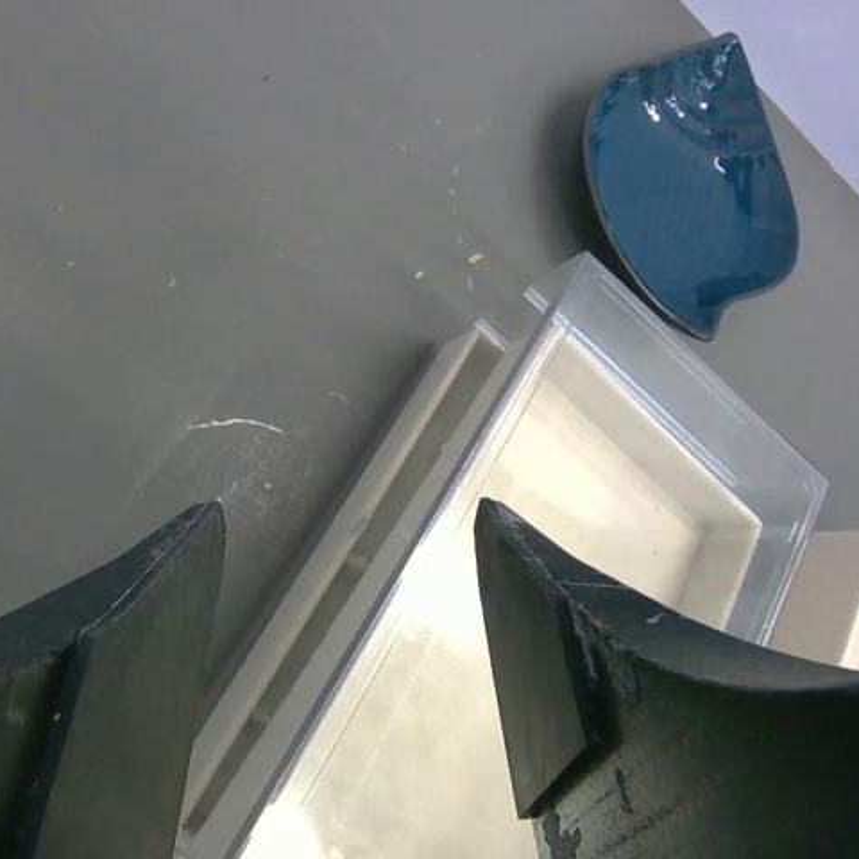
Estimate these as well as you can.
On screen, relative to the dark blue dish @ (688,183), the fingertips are lower.
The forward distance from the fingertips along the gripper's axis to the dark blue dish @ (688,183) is 30 cm.
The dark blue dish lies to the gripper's right.
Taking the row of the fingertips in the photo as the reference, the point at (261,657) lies below it.
